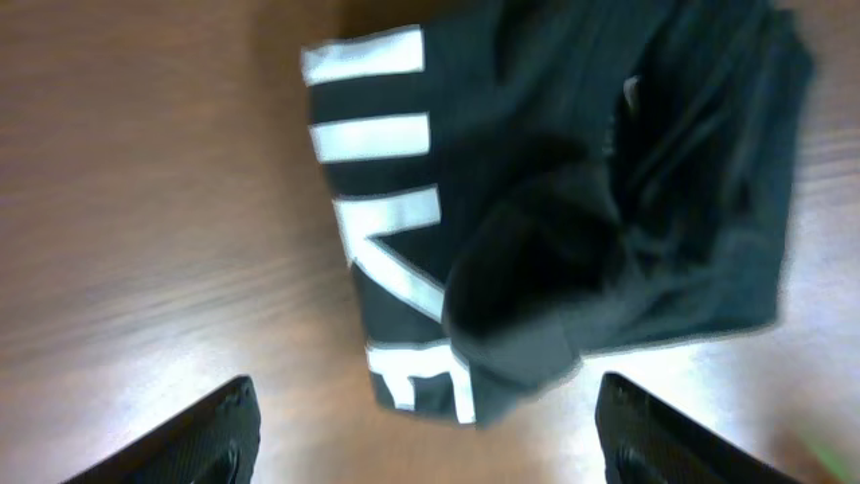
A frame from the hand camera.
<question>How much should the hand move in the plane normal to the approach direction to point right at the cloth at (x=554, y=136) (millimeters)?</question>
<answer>It's 51 mm to the right and 33 mm up.</answer>
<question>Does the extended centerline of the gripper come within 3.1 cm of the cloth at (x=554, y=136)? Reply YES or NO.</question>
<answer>NO</answer>
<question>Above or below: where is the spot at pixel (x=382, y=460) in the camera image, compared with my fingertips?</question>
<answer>In the camera image, the spot at pixel (x=382, y=460) is below the fingertips.</answer>
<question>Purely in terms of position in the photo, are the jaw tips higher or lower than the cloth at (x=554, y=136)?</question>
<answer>In the photo, the jaw tips appear lower than the cloth at (x=554, y=136).</answer>
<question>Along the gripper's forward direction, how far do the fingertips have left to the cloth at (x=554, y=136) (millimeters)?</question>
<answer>I'd say 110 mm.</answer>
